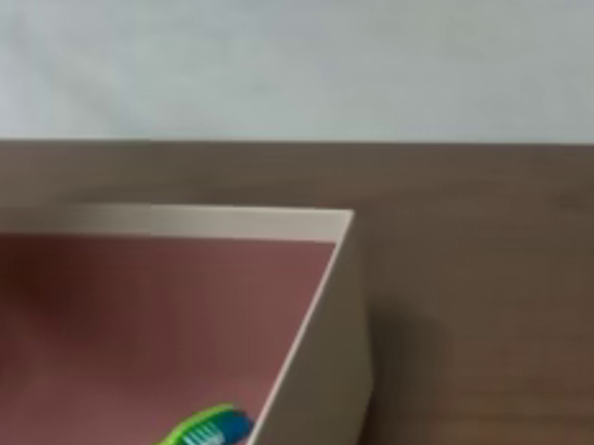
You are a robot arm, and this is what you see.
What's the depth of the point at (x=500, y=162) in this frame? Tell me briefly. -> Its depth is about 57.0 centimetres.
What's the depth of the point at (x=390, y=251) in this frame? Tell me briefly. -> I'd estimate 48.4 centimetres.
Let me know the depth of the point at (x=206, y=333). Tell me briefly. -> About 38.5 centimetres from the camera.
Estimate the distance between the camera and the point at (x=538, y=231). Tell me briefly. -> It's about 48.2 centimetres away.
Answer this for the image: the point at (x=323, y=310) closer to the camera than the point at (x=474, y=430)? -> yes
